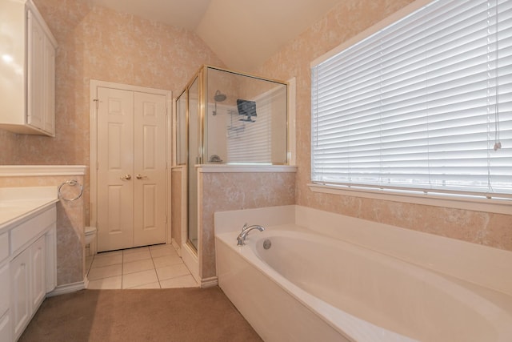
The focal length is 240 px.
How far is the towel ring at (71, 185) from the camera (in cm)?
191.7
